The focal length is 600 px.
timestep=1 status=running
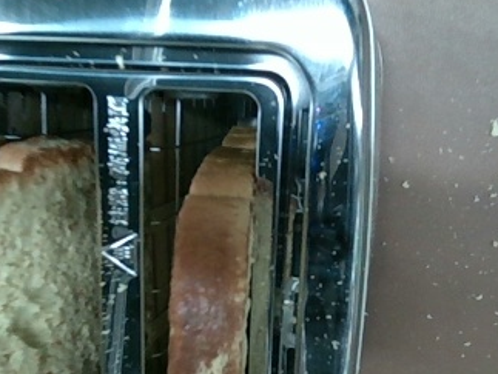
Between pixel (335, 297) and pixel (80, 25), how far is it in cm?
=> 11.2 cm
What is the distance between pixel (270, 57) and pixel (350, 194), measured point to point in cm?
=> 4.5 cm
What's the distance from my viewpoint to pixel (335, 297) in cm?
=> 18.0 cm
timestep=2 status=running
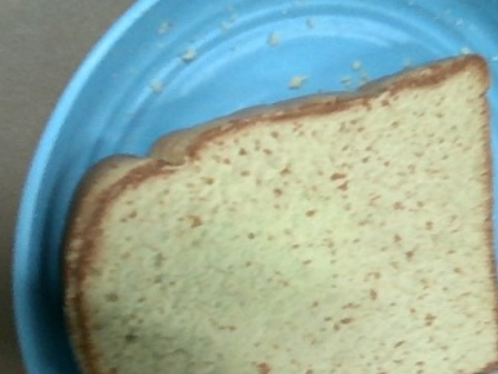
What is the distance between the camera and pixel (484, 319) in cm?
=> 20.9 cm
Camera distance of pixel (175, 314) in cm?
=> 17.0 cm
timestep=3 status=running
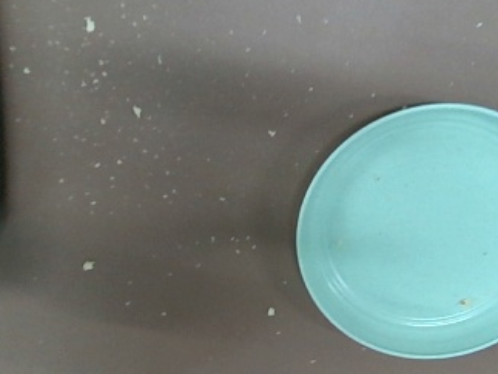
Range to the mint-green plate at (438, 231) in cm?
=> 44.0 cm
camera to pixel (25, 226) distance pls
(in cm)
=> 47.8 cm
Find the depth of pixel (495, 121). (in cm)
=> 40.0 cm
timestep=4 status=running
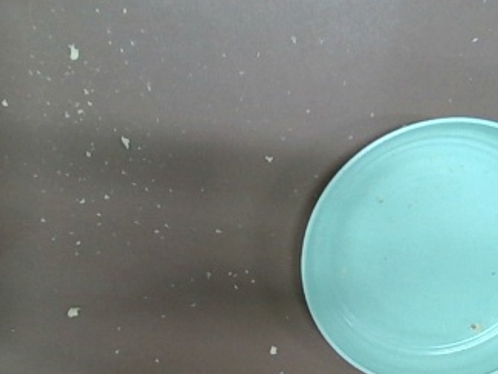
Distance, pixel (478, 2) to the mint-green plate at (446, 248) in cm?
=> 16.8 cm
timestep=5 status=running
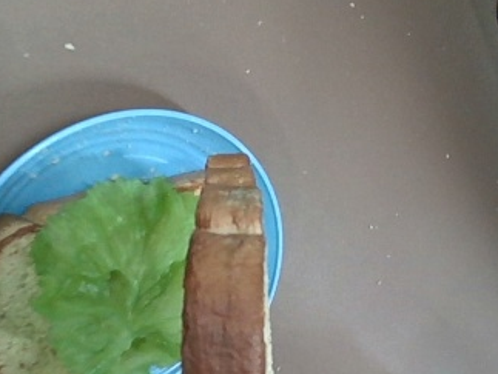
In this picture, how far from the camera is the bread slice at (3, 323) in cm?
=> 30.0 cm
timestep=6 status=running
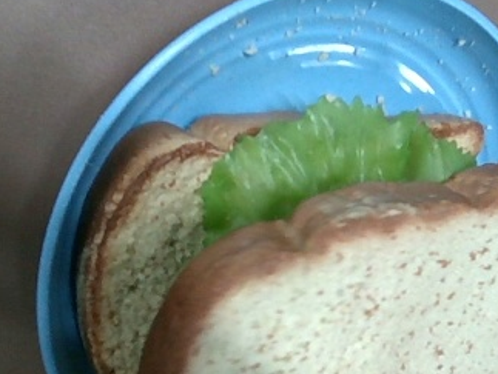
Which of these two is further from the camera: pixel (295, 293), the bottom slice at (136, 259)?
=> the bottom slice at (136, 259)
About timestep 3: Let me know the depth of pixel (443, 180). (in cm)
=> 42.7 cm
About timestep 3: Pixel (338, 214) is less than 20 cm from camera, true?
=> no
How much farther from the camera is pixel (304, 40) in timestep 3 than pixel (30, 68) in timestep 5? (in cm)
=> 11.8 cm
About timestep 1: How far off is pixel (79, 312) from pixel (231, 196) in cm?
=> 8.7 cm
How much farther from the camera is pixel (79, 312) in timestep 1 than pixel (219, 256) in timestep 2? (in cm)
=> 4.2 cm
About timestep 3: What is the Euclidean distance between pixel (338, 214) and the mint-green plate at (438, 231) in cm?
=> 7.6 cm
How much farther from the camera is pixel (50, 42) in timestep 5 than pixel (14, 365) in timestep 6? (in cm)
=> 9.7 cm
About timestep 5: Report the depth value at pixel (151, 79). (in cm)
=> 33.3 cm
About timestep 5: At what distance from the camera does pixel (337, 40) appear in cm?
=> 40.2 cm
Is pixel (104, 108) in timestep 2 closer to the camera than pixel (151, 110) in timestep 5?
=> yes
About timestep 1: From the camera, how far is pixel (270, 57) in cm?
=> 17.2 cm
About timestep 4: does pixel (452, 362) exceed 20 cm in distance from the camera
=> yes
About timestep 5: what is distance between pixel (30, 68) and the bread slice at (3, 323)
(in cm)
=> 12.7 cm
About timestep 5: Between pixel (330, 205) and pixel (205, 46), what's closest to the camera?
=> pixel (205, 46)
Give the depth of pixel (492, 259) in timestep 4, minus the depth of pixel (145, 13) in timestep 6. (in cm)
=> 24.2 cm
